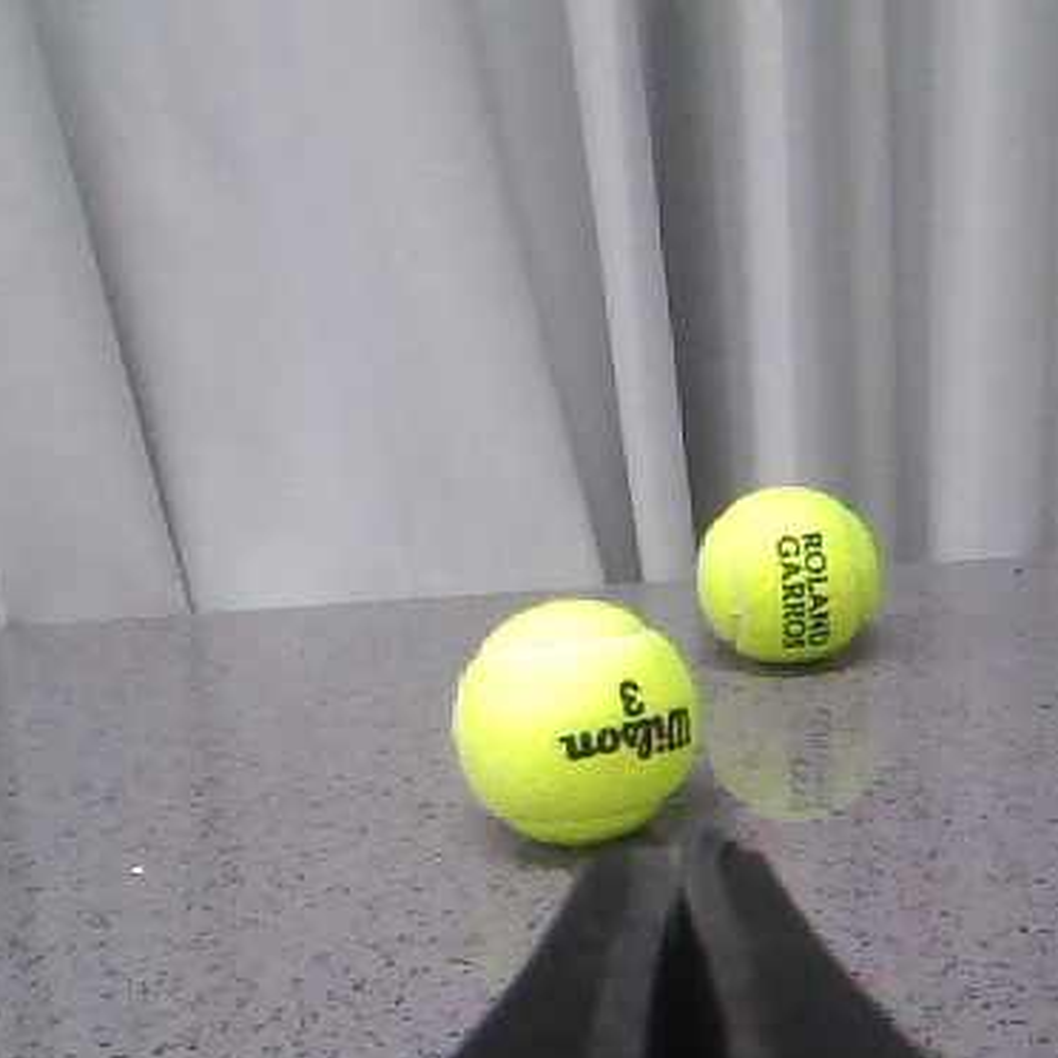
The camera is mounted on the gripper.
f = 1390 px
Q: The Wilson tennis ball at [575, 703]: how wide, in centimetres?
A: around 6.6 cm
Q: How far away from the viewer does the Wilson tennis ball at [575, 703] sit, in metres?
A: around 0.361 m
